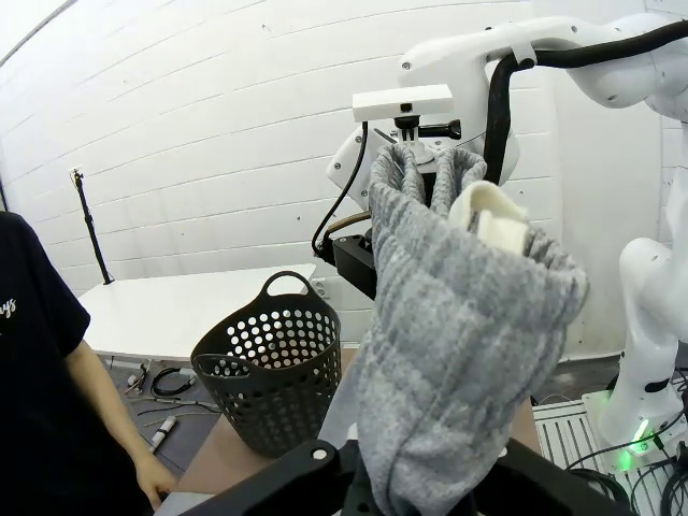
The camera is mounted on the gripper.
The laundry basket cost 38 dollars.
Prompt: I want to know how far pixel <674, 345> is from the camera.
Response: roughly 49cm

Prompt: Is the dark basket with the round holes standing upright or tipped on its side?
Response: Upright, leaning slightly

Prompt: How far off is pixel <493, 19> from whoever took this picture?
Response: roughly 132cm

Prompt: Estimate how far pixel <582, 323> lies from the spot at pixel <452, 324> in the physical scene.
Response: roughly 205cm

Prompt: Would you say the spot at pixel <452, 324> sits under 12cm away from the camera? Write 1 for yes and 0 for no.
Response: 1

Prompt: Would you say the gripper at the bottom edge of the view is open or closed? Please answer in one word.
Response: Closed

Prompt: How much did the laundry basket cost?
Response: The laundry basket cost 38 dollars.

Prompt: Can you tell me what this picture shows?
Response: Robot arms hold up a piece of grey knitted fabric in front of a dark laundry basket, with a person in a dark T-shirt standing at the left.

